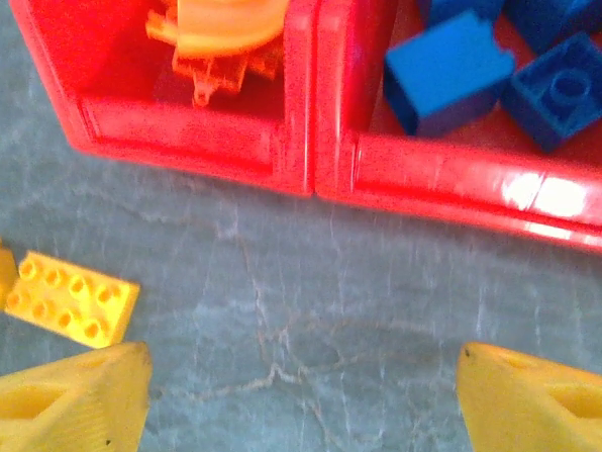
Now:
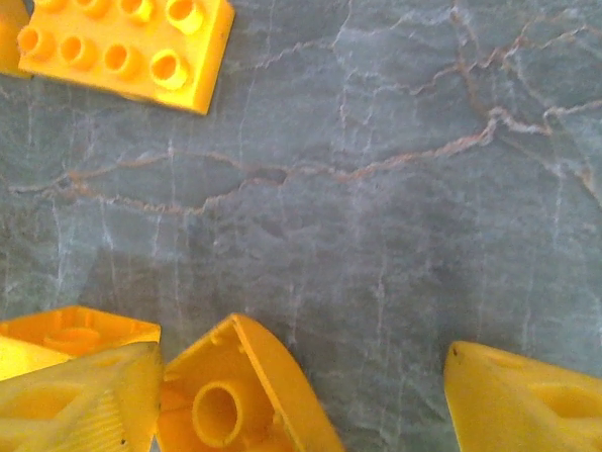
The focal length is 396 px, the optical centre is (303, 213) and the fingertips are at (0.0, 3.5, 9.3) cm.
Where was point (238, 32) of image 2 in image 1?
[141, 300]
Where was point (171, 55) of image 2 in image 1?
[96, 324]
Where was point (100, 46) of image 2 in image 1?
[56, 312]
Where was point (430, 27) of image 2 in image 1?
[244, 311]
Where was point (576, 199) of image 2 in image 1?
[311, 423]
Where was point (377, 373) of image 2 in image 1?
out of view
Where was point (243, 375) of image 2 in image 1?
out of view
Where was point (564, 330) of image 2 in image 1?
out of view
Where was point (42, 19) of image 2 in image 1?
[24, 289]
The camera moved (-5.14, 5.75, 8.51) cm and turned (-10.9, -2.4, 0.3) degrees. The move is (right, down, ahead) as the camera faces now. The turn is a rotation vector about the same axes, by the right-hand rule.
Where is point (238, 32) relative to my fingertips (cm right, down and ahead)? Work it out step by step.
In image 1: (141, 300)
Lens distortion: small
With the camera's turn undone = (141, 300) rotated by (10.9, 2.4, -0.3) degrees = (164, 223)
Parallax in y = 223 − 32 = 191 px
Pixels from centre = 223 − 213 = 10 px
Depth = (focal length × move down − pixels from centre × move ahead) ÷ parallax = (396 × 5.75 − 10 × 8.51) ÷ 191 = (2277 − 85.1) ÷ 191 = 2191.9 ÷ 191 = 11.5 cm
Right of the camera = (x − centre x) × depth ÷ focal length = (238 − 303) × 11.5 ÷ 396 = -1.9 cm
Down from the camera = (y − centre y) × depth ÷ focal length = (32 − 213) × 11.5 ÷ 396 = -5.3 cm
Offset = (right, down, depth) − fingertips = (-1.9, -5.3, 11.5) − (0.0, 3.5, 9.3) = (-1.9, -8.8, 2.2) cm
Between the fingers? no
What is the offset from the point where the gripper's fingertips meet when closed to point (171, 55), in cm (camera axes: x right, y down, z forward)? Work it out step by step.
In image 1: (96, 324)
Lens distortion: small
With the camera's turn undone = (96, 324) rotated by (10.9, 2.4, -0.3) degrees = (124, 246)
Parallax in y = 246 − 55 = 191 px
Pixels from centre = 246 − 213 = 33 px
Depth = (focal length × move down − pixels from centre × move ahead) ÷ parallax = (396 × 5.75 − 33 × 8.51) ÷ 191 = (2277 − 280.83) ÷ 191 = 1996.17 ÷ 191 = 10.5 cm
Right of the camera = (x − centre x) × depth ÷ focal length = (171 − 303) × 10.5 ÷ 396 = -3.5 cm
Down from the camera = (y − centre y) × depth ÷ focal length = (55 − 213) × 10.5 ÷ 396 = -4.2 cm
Offset = (right, down, depth) − fingertips = (-3.5, -4.2, 10.5) − (0.0, 3.5, 9.3) = (-3.5, -7.7, 1.2) cm
Between the fingers? no
